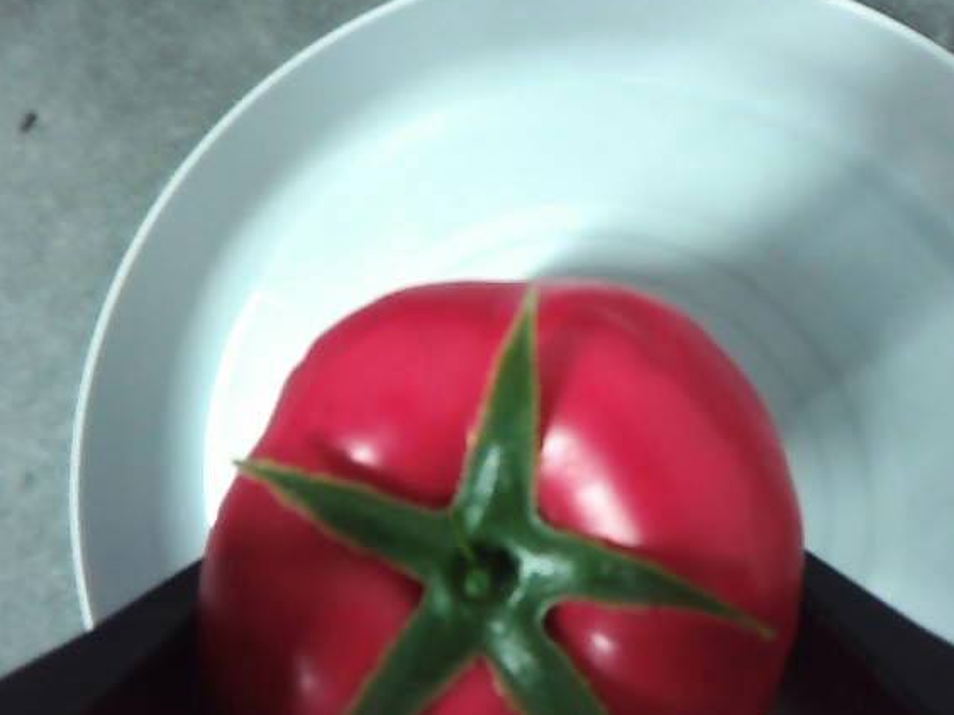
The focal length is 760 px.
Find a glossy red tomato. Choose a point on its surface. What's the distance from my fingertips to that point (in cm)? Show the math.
Where the fingertips would meet: pixel (505, 538), depth ≈ 12.3 cm
Glossy red tomato: pixel (658, 454), depth ≈ 7.4 cm
Forward = object depth - fingertip depth = 7.4 - 12.3 = -4.9 cm
Right of the fingertips ≈ 1.4 cm
Down from the fingertips ≈ -2.0 cm
Distance = √(forward² + right² + down²) = √((-4.9)² + 1.4² + (-2.0)²) = 5.5 cm
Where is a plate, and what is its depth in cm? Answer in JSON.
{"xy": [710, 136], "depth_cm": 13.3}
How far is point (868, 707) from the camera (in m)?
0.08
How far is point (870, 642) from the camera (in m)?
0.08
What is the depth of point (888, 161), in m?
0.12
